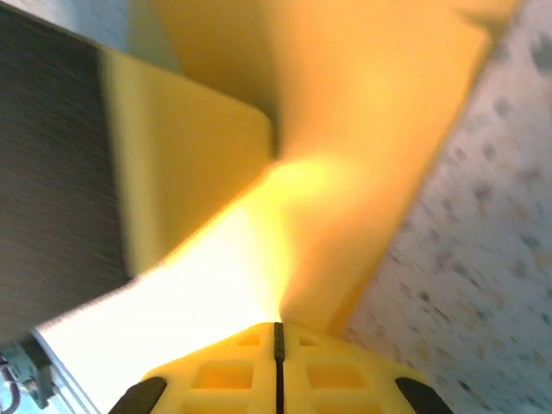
Taking the point at x=95, y=287 as the reference, how far behind it is the point at x=157, y=362 in depth in cm?
Something like 10.1 centimeters.
What's the z-distance of the point at x=349, y=197 from the camera in cm?
Looks like 7.5 centimeters.
Am I right that the point at x=226, y=243 is closer to the camera than the point at x=485, y=356, or not? Write 1 for yes and 0 for no.
0
Find out if the point at x=321, y=339 is farther than 20 centimeters from the camera
Write 1 for yes and 0 for no.
0
Checking: how far is the point at x=411, y=78 from my camera right now in cm?
Approximately 6.1 centimeters.
Could you work out the distance between the point at x=485, y=356 and the point at x=95, y=287 in cm?
My estimate is 7.2 centimeters.
